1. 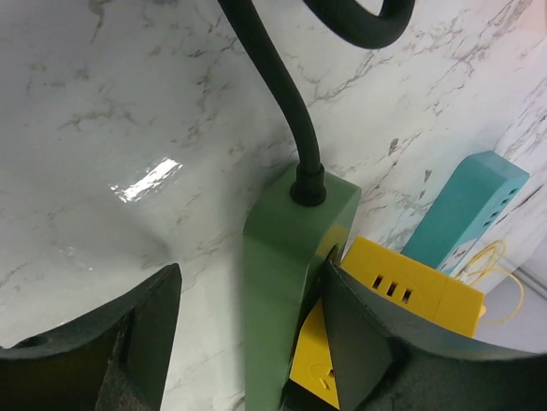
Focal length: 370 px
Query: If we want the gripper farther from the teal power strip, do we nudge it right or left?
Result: Left
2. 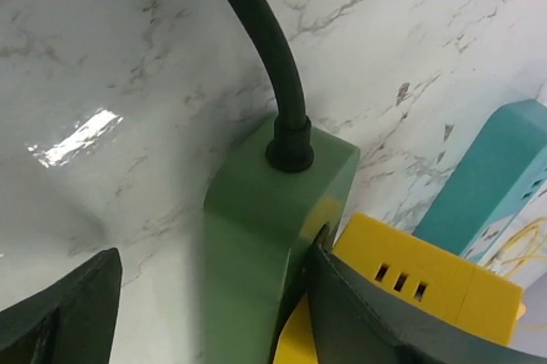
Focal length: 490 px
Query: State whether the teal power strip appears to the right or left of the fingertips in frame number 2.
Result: Right
